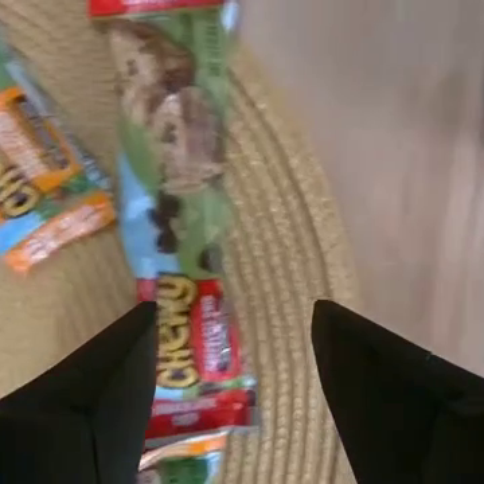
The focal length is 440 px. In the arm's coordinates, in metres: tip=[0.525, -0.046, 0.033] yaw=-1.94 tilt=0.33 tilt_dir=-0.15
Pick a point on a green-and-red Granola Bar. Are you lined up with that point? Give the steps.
Green-and-red Granola Bar: at (186, 242)
Going straight down, the gripper lands at: (230, 299)
Gap right in the image ≈ -0.013 m
Gap up in the image ≈ 0.017 m
Image right, in the arm's axes = (cos(yaw), sin(yaw)) = (cos(-1.94), sin(-1.94)) = (-0.361, -0.933)
Image up, in the arm's axes = (-sin(yaw), cos(yaw)) = (0.933, -0.361)
Move = gap right × image right + gap up × image up = -0.013 × (-0.361, -0.933) + 0.017 × (0.933, -0.361) = (0.021, 0.006) m
Target = tip + move = (0.525, -0.046) + (0.021, 0.006) = (0.546, -0.040) m
Length of the move = √(0.021² + 0.006²) = 0.022 m
Lined up (within 0.02 m)? 0.022 ≥ 0.02, so no
